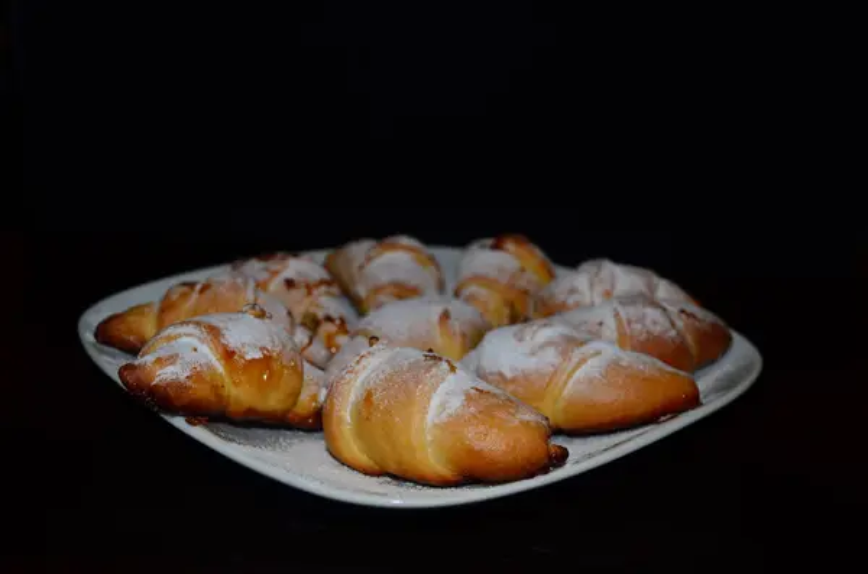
- what is distance of the golden brown croissant near x=433, y=421 to the camera
A: 54.0cm B: 112.3cm
- A
- What's the z-distance of the white plate near x=385, y=490 from the camera?
A: 53.1cm B: 116.3cm
- A
- Tell me if the surface at x=57, y=457 is beyond 40cm from the camera.
A: No B: Yes
- B
- Work out which of the surface at x=136, y=330 and the surface at x=389, y=408 is closer to the camera.
A: the surface at x=389, y=408 B: the surface at x=136, y=330
- A
- Tell me if the surface at x=274, y=376 is nearer to the camera than 80cm.
A: Yes B: No
- A
- Calculate the distance from the white plate near x=385, y=490 to the golden brown croissant near x=433, y=421.
A: 7.8cm B: 3.2cm C: 5.0cm
- B
